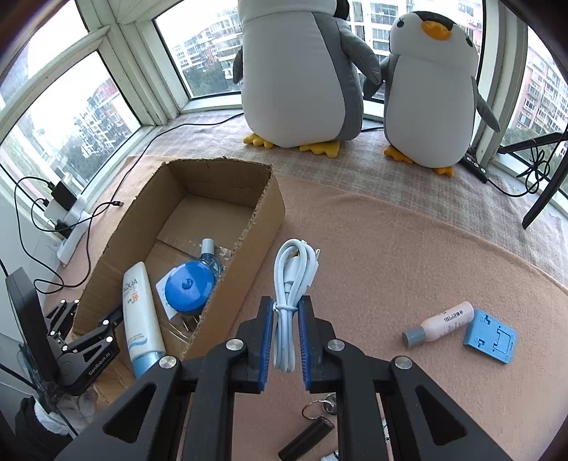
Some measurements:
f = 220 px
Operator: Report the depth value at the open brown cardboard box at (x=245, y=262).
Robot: Around 6.6 inches
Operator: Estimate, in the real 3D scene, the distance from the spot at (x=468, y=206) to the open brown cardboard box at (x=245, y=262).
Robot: Around 10.7 inches
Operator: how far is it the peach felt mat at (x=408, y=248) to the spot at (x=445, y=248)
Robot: Around 1.8 inches
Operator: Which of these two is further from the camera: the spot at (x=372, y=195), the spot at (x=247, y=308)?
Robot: The spot at (x=372, y=195)
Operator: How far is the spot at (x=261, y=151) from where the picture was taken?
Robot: Around 12.0 inches
